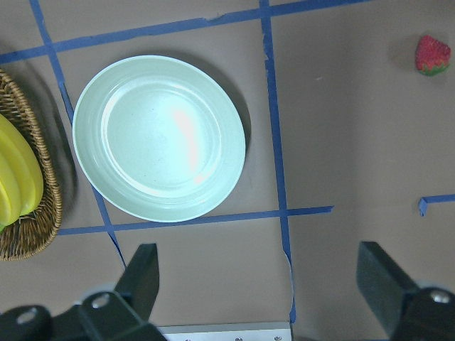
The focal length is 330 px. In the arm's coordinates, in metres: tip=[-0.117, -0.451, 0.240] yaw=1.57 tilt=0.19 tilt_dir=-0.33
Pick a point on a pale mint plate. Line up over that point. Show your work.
Pale mint plate: pixel (158, 138)
Spot straight below the gripper: (259, 123)
Error right in the image ≈ -0.118 m
Error up in the image ≈ -0.015 m
Image right, in the arm's axes = (cos(yaw), sin(yaw)) = (cos(1.57), sin(1.57)) = (0.001, 1.000)
Image up, in the arm's axes = (-sin(yaw), cos(yaw)) = (-1.000, 0.001)
Move = error right * image right + error up * image up = -0.118 * (0.001, 1.000) + (-0.015) * (-1.000, 0.001) = (0.015, -0.118) m
New position = tip + move = (-0.117, -0.451) + (0.015, -0.118) = (-0.102, -0.569) m
Distance to move = sqrt(0.015^2 + (-0.118)^2) = 0.119 m
Lined up already (within 0.02 m)? 0.119 >= 0.02, so no
